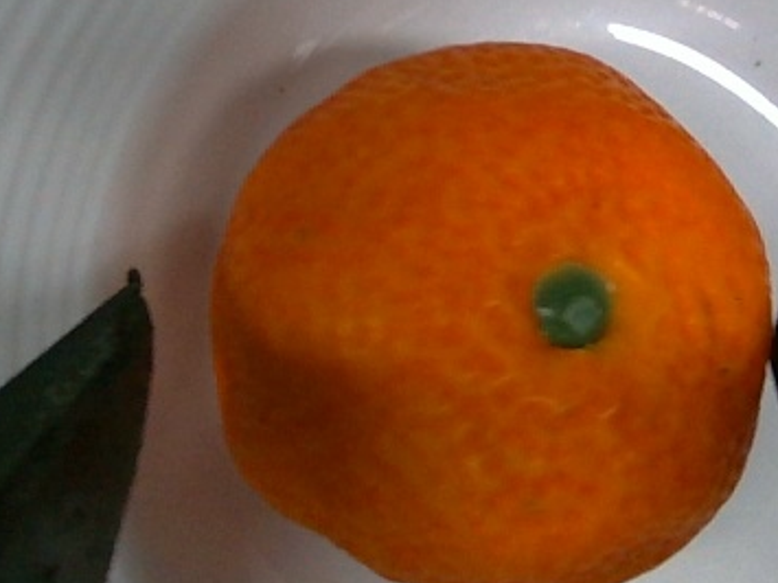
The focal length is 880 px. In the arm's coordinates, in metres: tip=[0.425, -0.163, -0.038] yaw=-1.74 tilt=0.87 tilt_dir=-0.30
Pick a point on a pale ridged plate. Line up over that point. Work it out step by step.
Pale ridged plate: at (5, 128)
Where the gripper would land: (462, 322)
Offset right in the image ≈ -0.058 m
Offset up in the image ≈ 0.027 m
Image right, in the arm's axes = (cos(yaw), sin(yaw)) = (cos(-1.74), sin(-1.74)) = (-0.168, -0.986)
Image up, in the arm's axes = (-sin(yaw), cos(yaw)) = (0.986, -0.168)
Move = offset right × image right + offset up × image up = -0.058 × (-0.168, -0.986) + 0.027 × (0.986, -0.168) = (0.036, 0.053) m
Target = tip + move = (0.425, -0.163) + (0.036, 0.053) = (0.461, -0.110) m
Length of the move = √(0.036² + 0.053²) = 0.064 m
Lined up before the move (within 0.02 m)? 0.064 ≥ 0.02, so no
